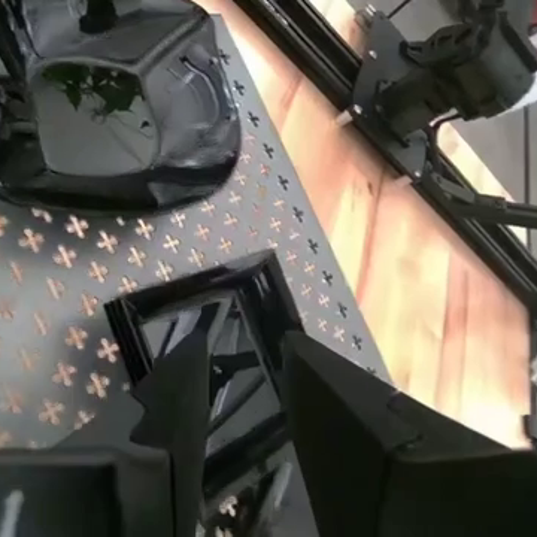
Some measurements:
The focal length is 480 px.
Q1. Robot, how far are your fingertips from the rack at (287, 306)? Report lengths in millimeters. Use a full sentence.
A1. The distance from the fingertips to the rack at (287, 306) is 58 mm.

